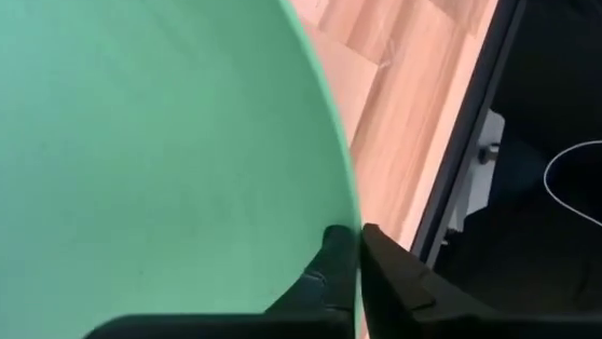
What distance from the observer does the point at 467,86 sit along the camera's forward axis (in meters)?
0.16

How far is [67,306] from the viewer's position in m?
0.11

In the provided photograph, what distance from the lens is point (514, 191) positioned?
665mm

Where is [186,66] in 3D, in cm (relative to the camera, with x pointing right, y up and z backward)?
(-3.4, 3.0, -10.6)

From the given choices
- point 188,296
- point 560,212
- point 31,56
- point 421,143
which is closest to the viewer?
point 31,56

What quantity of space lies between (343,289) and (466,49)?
0.459 feet

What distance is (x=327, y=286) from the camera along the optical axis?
6.5 centimetres

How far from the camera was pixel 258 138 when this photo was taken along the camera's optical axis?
0.11 meters

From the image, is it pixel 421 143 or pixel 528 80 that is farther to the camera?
pixel 528 80

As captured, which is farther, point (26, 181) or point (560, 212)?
point (560, 212)

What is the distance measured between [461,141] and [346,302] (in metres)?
0.14

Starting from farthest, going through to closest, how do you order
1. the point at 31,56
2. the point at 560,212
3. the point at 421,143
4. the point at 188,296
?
the point at 560,212
the point at 421,143
the point at 188,296
the point at 31,56

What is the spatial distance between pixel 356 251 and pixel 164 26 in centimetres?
8.2

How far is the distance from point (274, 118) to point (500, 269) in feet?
1.94

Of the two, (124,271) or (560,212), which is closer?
(124,271)

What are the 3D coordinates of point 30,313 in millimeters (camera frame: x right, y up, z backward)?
(-81, -44, -108)

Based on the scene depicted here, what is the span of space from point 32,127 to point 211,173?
49 millimetres

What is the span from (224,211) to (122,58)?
5.5 centimetres

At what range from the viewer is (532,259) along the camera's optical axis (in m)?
0.55

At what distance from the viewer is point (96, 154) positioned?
0.354 feet

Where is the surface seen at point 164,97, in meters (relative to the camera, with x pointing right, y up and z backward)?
(-0.041, 0.022, -0.108)

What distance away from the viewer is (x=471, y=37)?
15.9cm

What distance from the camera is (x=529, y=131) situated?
0.64 metres
